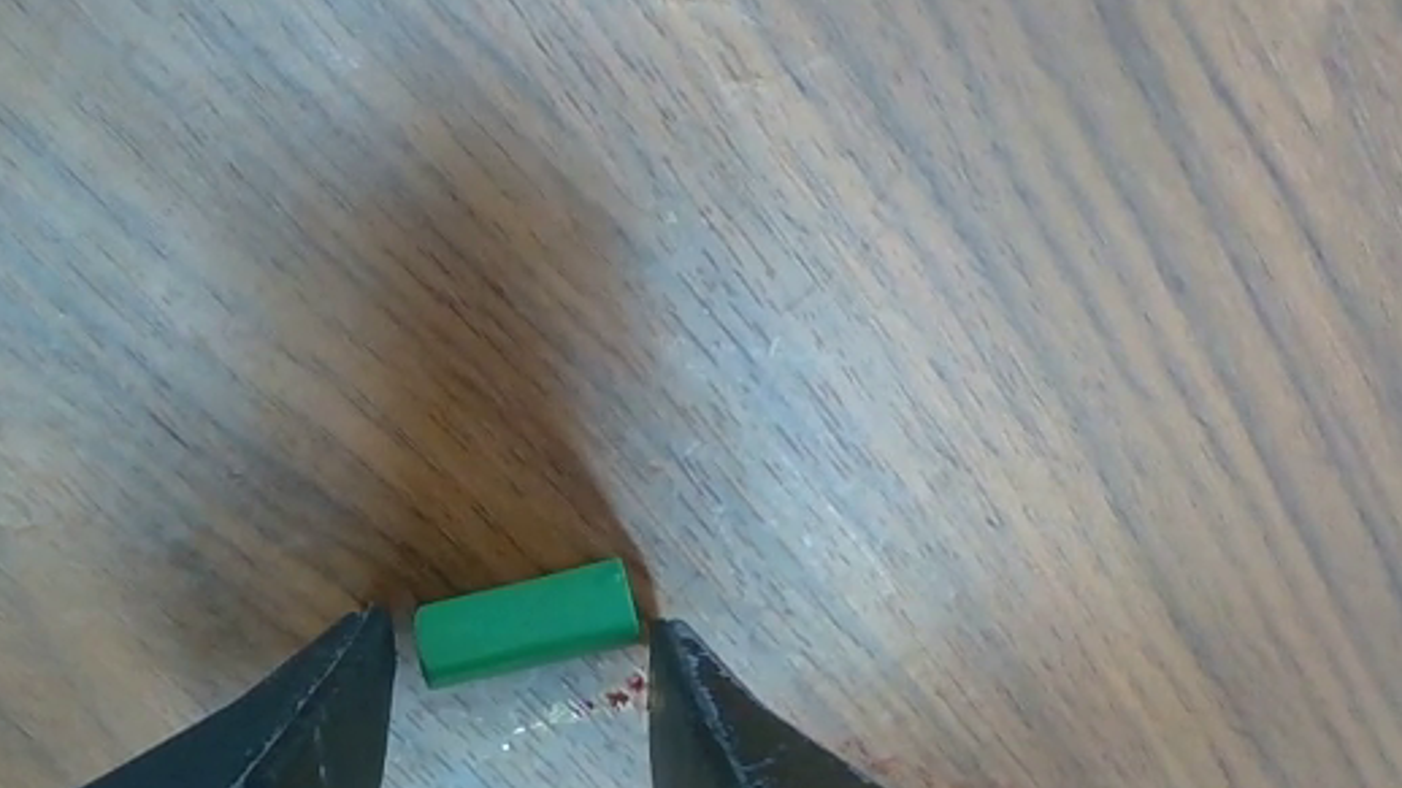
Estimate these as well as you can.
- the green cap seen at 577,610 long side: 3.1 centimetres
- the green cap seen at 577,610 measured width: 1.1 centimetres
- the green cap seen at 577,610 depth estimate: 14.6 centimetres
